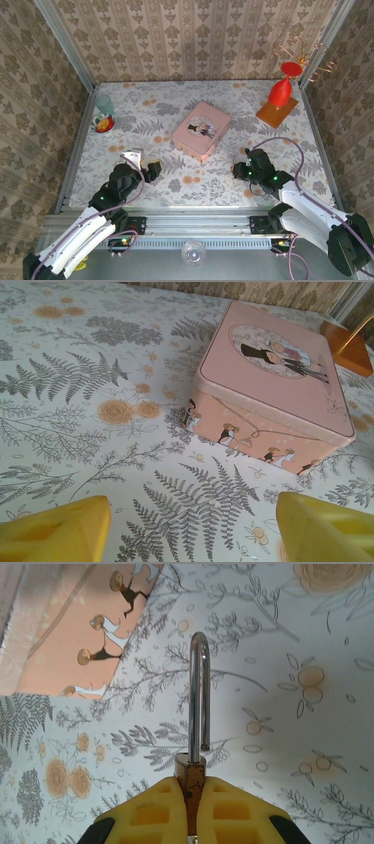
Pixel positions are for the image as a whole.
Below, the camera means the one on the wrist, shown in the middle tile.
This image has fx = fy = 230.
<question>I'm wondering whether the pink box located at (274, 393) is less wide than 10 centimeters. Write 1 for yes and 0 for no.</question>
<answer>0</answer>
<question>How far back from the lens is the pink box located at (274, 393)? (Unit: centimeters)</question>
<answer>Roughly 24.1 centimeters from the viewpoint.</answer>
